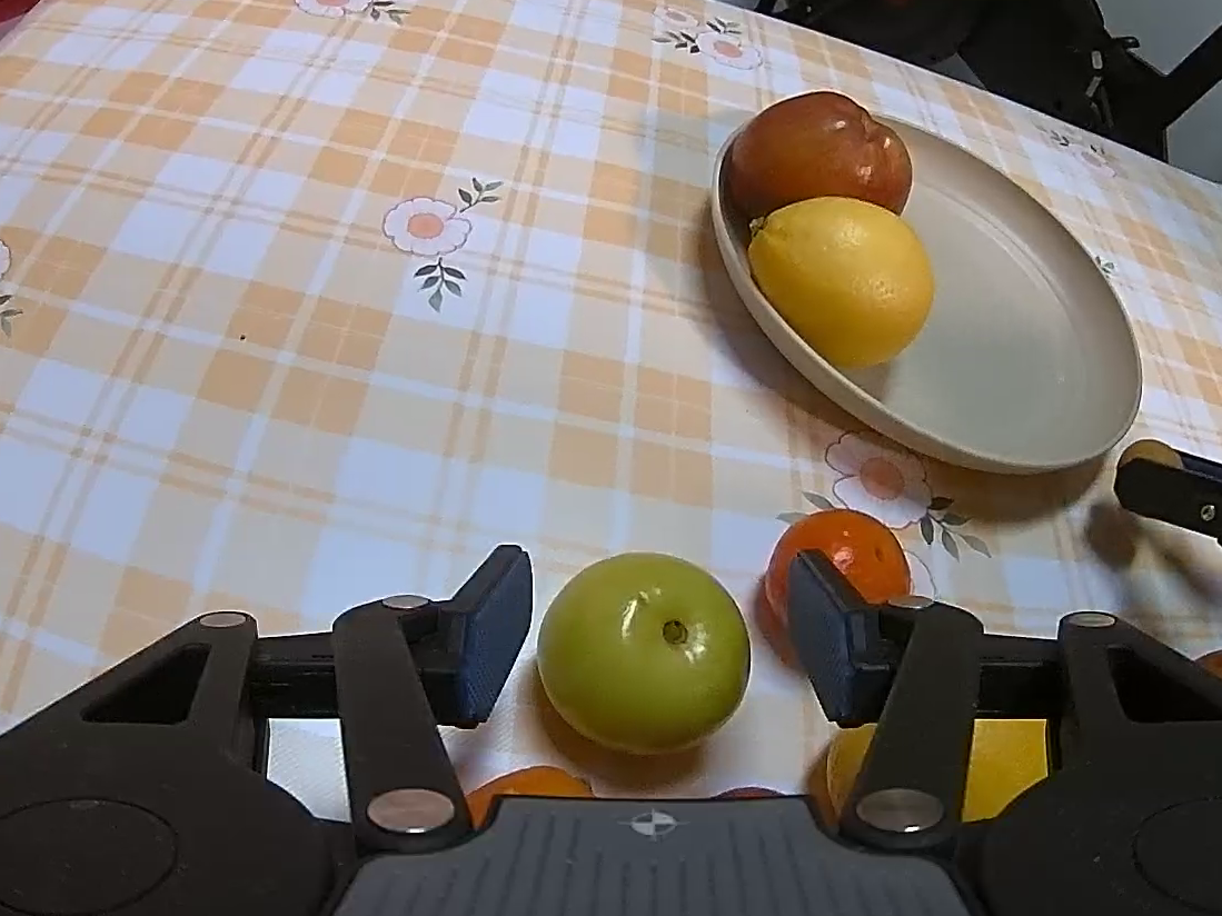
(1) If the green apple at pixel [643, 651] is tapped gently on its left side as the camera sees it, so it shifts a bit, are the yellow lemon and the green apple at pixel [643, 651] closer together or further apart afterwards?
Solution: closer together
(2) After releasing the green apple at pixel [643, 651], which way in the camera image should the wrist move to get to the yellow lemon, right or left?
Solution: right
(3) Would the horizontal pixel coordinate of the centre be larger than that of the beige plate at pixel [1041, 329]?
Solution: no
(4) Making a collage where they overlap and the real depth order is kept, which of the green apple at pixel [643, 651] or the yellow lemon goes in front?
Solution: the green apple
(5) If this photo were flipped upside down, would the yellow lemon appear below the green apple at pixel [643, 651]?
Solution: yes
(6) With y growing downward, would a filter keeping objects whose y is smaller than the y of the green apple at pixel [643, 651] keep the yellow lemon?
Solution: yes
